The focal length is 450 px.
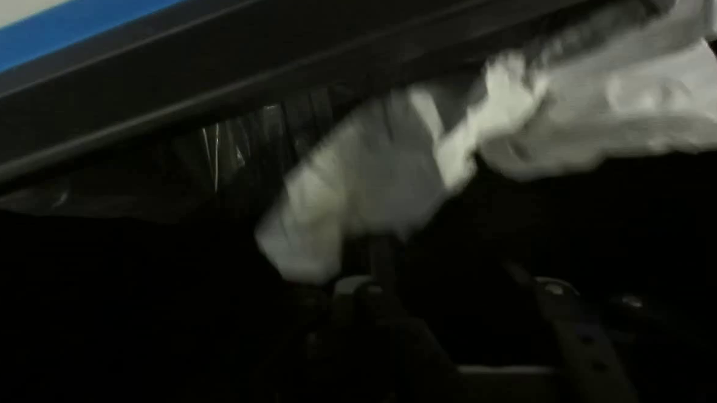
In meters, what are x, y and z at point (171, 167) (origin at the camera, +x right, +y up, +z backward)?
(-0.137, 0.025, -0.326)

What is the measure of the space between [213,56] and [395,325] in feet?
0.252

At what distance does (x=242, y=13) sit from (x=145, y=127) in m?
0.037

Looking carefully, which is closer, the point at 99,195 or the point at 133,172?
the point at 99,195

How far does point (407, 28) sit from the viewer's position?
100 mm

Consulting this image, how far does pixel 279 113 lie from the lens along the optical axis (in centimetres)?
47.4

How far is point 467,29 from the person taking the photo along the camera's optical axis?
10.3 cm

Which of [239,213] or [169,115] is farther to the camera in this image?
[239,213]

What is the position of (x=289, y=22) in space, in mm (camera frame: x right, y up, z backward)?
(-16, 42, -104)

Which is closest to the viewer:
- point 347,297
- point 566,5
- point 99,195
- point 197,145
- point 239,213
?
point 566,5

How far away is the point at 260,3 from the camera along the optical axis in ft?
0.344

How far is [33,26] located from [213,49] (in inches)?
1.96

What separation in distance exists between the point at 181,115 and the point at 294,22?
0.119 feet

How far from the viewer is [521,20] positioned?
104mm

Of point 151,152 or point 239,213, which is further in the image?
point 239,213

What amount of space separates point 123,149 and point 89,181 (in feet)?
0.497

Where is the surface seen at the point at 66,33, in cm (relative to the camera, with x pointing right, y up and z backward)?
(-7.4, 4.2, -11.3)

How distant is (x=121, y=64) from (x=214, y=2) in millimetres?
28

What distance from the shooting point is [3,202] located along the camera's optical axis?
209 mm

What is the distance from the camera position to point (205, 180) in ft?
1.227

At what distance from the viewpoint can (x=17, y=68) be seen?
0.377 feet

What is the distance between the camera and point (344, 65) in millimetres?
106

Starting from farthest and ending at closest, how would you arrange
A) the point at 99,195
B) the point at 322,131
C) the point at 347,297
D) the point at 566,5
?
the point at 322,131
the point at 99,195
the point at 347,297
the point at 566,5
